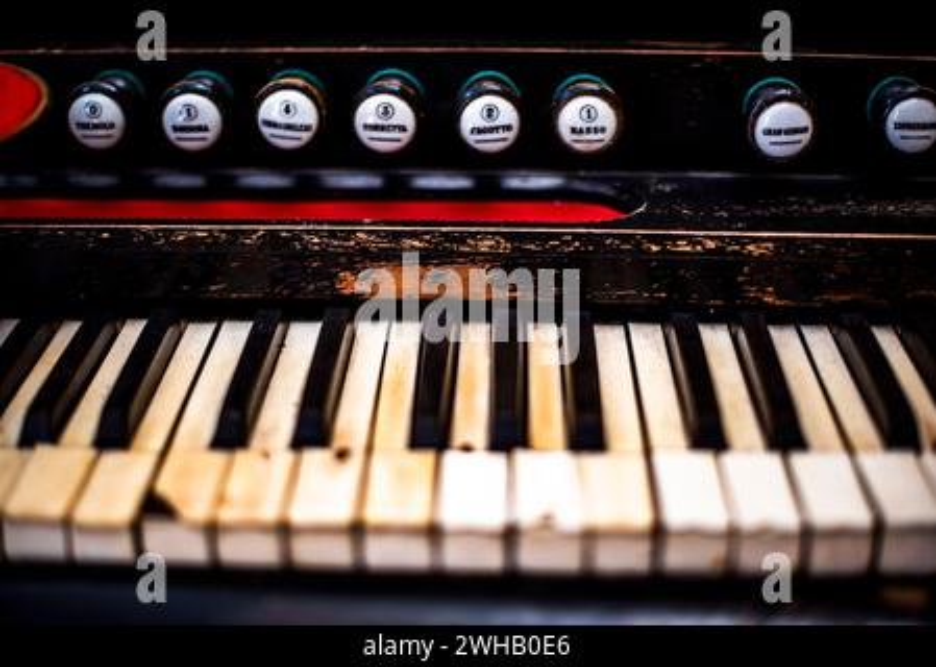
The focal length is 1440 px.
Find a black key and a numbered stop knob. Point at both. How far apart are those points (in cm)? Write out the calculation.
Black key: pixel (324, 380), depth ~ 50.1 cm
Numbered stop knob: pixel (388, 111), depth ~ 54.3 cm
Offset in the image plane ~ 10.2 cm
Depth offset = 54.3 - 50.1 = 4.2 cm
Total distance = sqrt(offset in the image plane**2 + depth offset**2) = sqrt(10.2**2 + 4.2**2) = 11.0 cm
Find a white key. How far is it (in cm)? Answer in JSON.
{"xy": [338, 465], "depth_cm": 46.8}
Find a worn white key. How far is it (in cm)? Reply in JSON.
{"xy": [749, 465], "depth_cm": 46.4}
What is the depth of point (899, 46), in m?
0.55
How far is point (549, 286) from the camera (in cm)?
52.7
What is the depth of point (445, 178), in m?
0.57
